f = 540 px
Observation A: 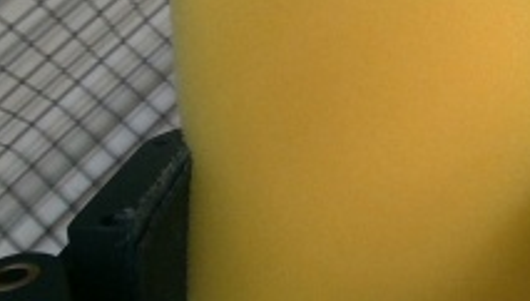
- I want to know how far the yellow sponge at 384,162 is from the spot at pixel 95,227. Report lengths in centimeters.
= 3.9
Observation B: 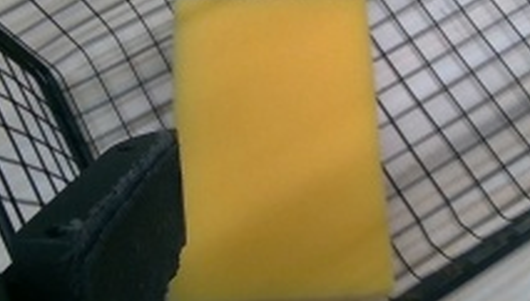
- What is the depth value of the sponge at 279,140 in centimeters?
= 17.9
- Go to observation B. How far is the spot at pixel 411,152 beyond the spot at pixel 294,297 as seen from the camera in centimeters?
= 3.8
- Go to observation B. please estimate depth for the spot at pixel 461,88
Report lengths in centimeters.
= 20.9
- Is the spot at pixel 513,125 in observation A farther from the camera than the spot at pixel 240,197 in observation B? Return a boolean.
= false
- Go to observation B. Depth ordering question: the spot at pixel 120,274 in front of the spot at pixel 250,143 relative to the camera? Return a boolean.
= true
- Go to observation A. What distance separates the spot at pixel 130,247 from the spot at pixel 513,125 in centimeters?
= 5.5
